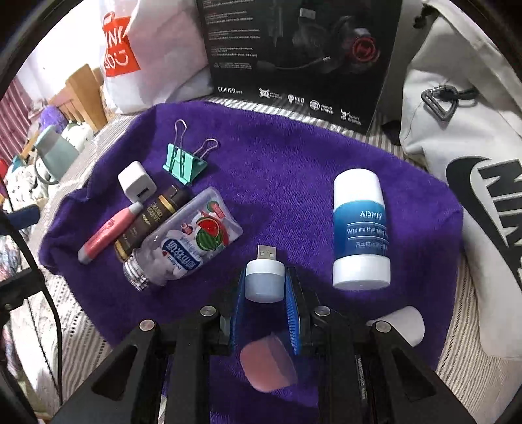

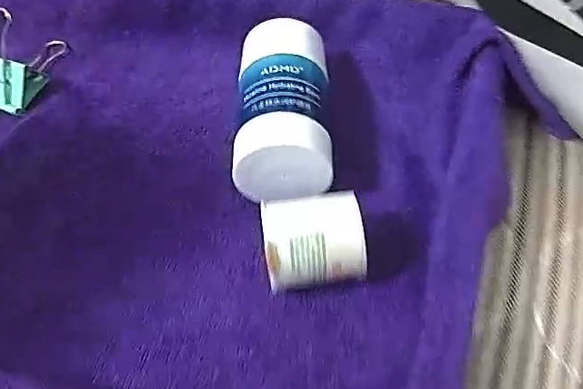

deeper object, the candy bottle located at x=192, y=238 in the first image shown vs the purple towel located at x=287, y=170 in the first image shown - the purple towel
